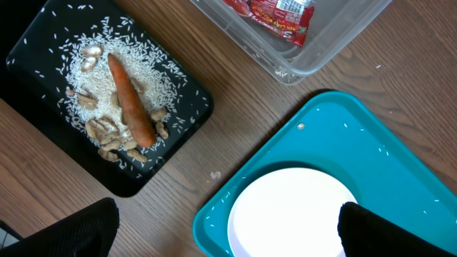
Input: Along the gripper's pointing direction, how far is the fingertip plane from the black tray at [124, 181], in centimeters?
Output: 19.6 centimeters
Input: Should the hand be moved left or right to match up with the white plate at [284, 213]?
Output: right
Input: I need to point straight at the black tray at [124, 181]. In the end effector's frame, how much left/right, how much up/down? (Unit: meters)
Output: left 0.152 meters, then down 0.143 meters
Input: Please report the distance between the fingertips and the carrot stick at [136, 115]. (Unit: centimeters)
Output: 24.3 centimeters
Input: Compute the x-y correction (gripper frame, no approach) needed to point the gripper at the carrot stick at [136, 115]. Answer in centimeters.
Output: left 12.1 centimeters, then down 4.3 centimeters
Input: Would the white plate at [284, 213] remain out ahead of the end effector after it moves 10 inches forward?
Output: no
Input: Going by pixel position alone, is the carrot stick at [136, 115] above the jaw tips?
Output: yes
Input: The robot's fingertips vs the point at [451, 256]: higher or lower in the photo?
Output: higher
